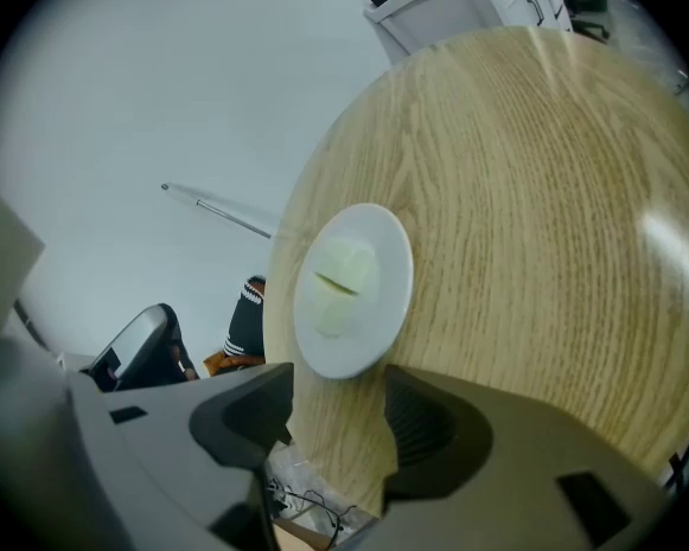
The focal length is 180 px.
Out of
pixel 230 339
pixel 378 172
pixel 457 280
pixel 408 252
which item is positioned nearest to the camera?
pixel 457 280

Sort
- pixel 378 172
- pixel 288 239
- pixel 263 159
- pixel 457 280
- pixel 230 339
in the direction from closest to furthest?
pixel 457 280 < pixel 378 172 < pixel 288 239 < pixel 263 159 < pixel 230 339

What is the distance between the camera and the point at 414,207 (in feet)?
0.396

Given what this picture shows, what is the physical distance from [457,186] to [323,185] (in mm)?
217

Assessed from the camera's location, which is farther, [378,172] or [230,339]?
[230,339]

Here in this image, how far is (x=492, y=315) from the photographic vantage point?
6.9 centimetres

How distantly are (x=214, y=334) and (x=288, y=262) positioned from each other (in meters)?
1.138

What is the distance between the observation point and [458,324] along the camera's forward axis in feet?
0.268

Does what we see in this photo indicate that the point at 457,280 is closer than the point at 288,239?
Yes

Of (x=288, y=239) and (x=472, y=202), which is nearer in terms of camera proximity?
(x=472, y=202)

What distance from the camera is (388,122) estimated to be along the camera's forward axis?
16.7cm

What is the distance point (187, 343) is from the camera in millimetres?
980

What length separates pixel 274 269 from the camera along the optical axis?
0.351 m

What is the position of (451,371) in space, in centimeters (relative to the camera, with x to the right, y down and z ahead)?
(5.4, 4.8, 7.7)

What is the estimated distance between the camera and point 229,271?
812 mm

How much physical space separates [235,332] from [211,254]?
0.521 m

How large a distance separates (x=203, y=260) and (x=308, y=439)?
0.887m

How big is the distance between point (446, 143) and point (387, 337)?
145mm

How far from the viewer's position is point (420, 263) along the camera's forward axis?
10.8cm

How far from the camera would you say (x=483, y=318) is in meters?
0.072

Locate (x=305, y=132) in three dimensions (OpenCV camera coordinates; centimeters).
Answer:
(-14.6, -54.5, 57.2)

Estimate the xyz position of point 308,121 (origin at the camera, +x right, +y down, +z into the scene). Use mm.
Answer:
(-131, -578, 550)

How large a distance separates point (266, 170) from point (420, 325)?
2.504 feet
